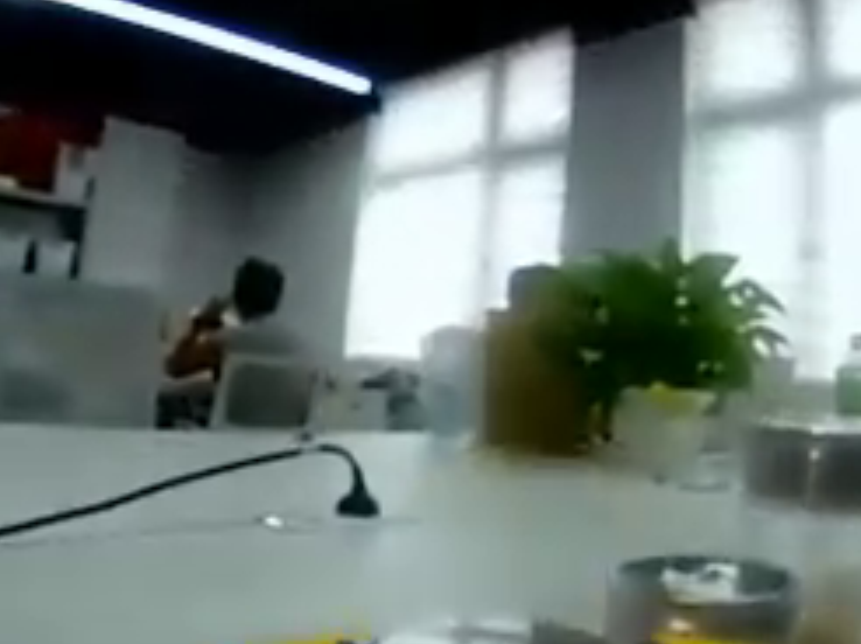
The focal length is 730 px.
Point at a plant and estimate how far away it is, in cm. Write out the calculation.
Location: (628, 316)
Edge pixels: (546, 351), (771, 298)
Apparent size = sqrt((771 - 546)**2 + (351 - 298)**2) = 231 px
Actual size ~ 38.3 cm
Depth = focal length * actual size / apparent size = 730 * 38.3 / 231 = 121.0 cm
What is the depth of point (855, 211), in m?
2.516
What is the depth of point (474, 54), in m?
4.101
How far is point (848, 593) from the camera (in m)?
0.198
